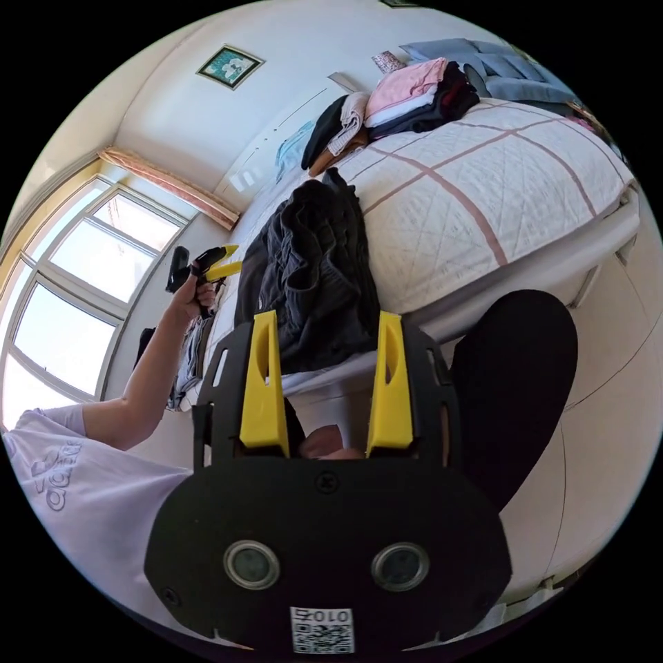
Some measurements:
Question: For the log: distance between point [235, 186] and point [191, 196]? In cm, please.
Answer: 53 centimetres

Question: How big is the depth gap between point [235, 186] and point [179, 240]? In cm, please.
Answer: 29 centimetres

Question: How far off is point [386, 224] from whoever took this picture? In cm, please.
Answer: 23 centimetres

